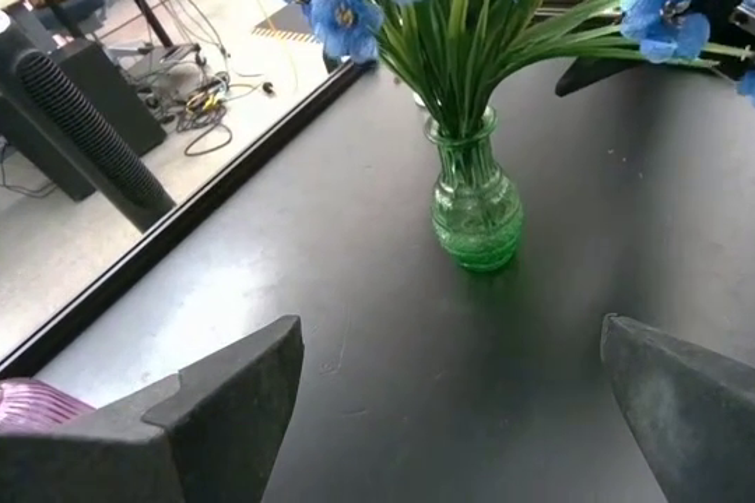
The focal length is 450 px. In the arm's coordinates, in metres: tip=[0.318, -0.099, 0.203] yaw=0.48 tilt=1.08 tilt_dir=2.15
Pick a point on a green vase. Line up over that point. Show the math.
Green vase: at (477, 211)
Where the gripper would land: below the picture
Offset right in the picture ≈ 0.011 m
Offset up in the picture ≈ 0.182 m
Picture right, in the arm's axes = (cos(yaw), sin(yaw)) = (cos(0.48), sin(0.48)) = (0.887, 0.462)
Picture up, in the arm's axes = (-sin(yaw), cos(yaw)) = (-0.462, 0.887)
Move = offset right × picture right + offset up × picture up = 0.011 × (0.887, 0.462) + 0.182 × (-0.462, 0.887) = (-0.074, 0.167) m
Goal = tip + move = (0.318, -0.099) + (-0.074, 0.167) = (0.244, 0.068) m
Distance to move = √((-0.074)² + 0.167²) = 0.183 m
Lined up before the move (within 0.02 m)? 0.183 ≥ 0.02, so no
